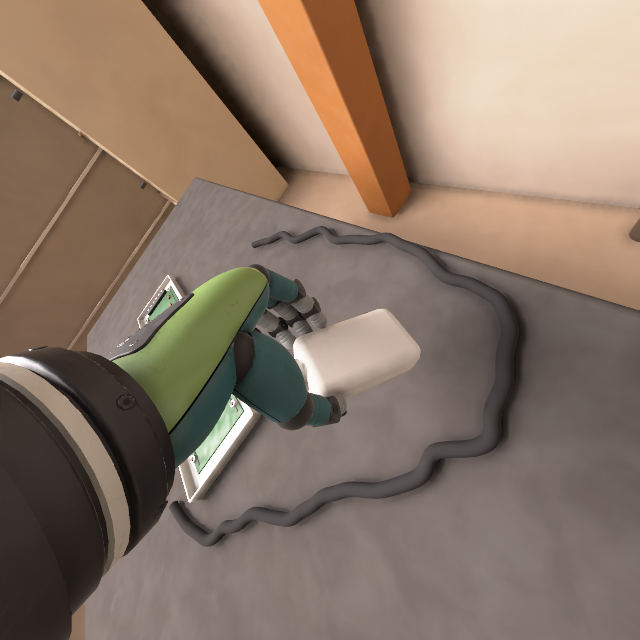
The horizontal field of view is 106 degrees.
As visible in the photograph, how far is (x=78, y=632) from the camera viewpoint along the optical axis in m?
1.451

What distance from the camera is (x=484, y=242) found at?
0.983m

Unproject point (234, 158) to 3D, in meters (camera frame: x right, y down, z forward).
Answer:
(-0.595, -1.123, 1.652)

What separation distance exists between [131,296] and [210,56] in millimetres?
1596

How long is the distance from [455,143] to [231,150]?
1.400m

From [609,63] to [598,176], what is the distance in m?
0.324

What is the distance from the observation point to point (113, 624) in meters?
0.379

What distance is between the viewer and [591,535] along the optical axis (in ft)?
0.558

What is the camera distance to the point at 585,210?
838mm

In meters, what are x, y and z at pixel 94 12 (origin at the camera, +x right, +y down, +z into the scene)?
(-1.009, -1.376, 1.063)

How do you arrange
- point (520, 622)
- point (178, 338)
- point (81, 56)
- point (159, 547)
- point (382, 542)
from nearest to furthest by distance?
point (178, 338)
point (520, 622)
point (382, 542)
point (159, 547)
point (81, 56)

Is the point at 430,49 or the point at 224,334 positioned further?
the point at 430,49

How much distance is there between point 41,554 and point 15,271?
283.7 cm

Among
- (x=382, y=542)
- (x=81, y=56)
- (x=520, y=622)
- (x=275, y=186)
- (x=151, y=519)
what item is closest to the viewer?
(x=151, y=519)

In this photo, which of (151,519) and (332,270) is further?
(332,270)

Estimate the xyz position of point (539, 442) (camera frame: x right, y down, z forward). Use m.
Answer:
(0.185, 0.103, 0.200)

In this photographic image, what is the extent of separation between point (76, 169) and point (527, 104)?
2.620 meters

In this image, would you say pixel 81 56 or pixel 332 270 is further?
pixel 81 56

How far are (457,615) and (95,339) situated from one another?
1.280 metres

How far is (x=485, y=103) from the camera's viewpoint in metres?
0.775

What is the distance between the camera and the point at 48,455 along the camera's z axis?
0.042 m

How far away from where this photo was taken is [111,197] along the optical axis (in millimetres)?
1892

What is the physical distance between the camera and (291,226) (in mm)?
504
